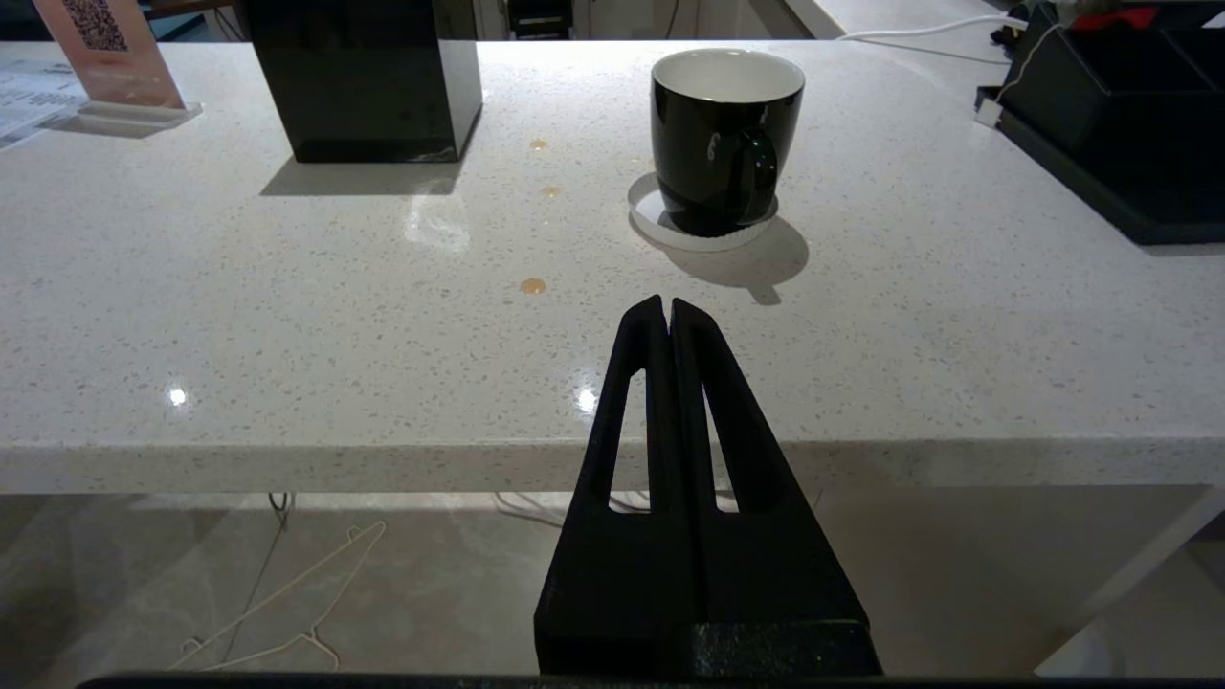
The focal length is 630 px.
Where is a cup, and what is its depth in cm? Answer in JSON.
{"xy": [726, 135], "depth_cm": 34.6}
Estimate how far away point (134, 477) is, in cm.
30.2
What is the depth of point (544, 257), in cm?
39.8
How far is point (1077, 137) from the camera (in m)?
0.451
